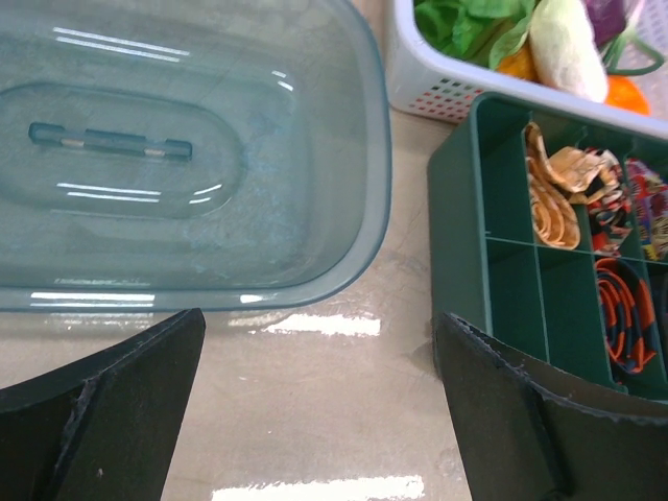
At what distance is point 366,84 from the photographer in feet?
0.95

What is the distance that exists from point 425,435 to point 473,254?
0.15 m

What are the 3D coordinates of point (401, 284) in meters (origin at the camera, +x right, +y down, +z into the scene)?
(0.051, 0.026, 0.346)

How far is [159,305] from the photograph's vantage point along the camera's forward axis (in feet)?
0.69

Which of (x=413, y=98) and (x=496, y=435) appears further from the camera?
(x=413, y=98)

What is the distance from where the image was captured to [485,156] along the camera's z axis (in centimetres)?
37.4

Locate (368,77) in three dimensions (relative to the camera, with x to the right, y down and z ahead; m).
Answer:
(0.020, -0.126, 0.290)

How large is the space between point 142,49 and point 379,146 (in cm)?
21.1

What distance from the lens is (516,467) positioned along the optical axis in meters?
0.08

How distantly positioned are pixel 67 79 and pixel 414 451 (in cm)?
38.4

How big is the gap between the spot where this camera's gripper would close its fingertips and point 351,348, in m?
0.18

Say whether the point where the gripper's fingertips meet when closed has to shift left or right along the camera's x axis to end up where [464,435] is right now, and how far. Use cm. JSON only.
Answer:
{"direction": "right", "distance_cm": 4.4}

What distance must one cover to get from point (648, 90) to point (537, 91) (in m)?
0.23

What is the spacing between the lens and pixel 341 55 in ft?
1.03

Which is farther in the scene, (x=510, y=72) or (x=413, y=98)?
(x=510, y=72)

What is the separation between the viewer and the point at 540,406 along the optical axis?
74 mm

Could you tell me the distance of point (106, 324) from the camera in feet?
0.88

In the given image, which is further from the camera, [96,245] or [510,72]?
[510,72]

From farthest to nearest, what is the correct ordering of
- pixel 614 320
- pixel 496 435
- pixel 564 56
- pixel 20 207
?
pixel 564 56 → pixel 614 320 → pixel 20 207 → pixel 496 435

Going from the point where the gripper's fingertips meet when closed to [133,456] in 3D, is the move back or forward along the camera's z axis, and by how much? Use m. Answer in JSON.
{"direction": "back", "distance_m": 0.050}

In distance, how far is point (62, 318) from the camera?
0.26 m

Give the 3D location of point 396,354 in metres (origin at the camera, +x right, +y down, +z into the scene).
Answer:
(0.045, 0.081, 0.328)

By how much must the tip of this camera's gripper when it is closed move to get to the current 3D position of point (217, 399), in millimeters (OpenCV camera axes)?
(-76, 75, 130)

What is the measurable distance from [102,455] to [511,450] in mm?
87

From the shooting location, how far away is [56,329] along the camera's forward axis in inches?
10.15

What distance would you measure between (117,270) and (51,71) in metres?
0.16

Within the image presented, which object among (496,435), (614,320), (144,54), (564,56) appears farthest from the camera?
(564,56)
